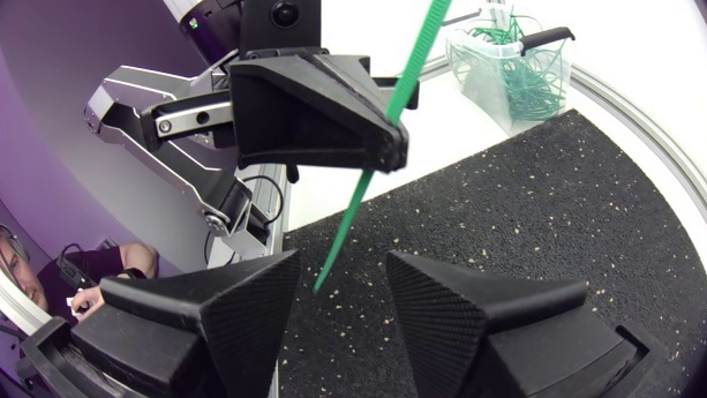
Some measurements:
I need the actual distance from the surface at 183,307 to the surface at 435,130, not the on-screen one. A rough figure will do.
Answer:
20 in
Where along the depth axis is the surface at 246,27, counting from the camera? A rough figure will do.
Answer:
5 in
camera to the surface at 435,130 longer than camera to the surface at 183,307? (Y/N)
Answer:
Y
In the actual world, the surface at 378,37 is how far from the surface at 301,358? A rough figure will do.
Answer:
28 in
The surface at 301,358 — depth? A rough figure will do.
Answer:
11 in
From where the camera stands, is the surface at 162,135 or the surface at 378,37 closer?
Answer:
the surface at 162,135
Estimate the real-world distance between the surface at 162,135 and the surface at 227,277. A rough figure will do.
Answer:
4 in
